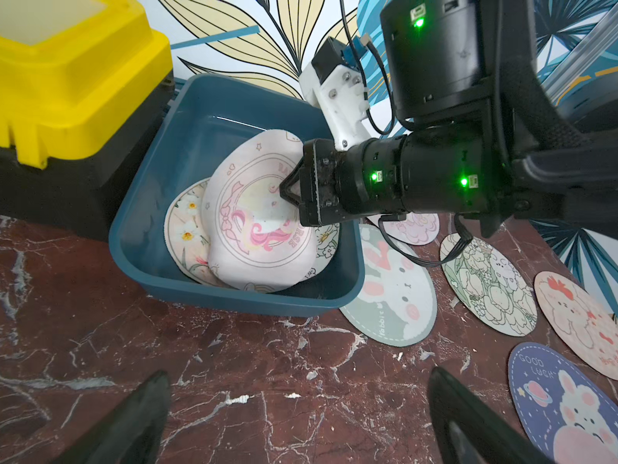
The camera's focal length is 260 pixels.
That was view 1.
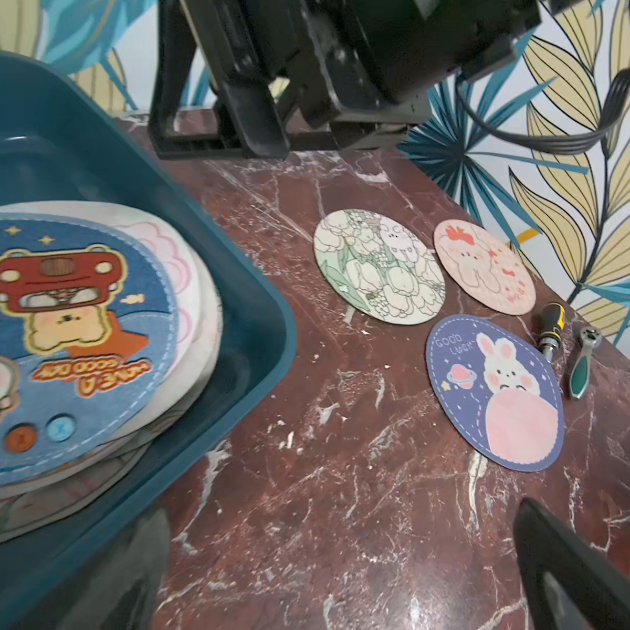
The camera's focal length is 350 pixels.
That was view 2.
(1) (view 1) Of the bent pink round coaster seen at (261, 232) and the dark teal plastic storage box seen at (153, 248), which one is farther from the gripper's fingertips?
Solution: the dark teal plastic storage box
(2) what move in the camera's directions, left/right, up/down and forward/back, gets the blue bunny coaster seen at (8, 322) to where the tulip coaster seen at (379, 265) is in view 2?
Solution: 25.3 centimeters right; 6.0 centimeters up; 22.2 centimeters forward
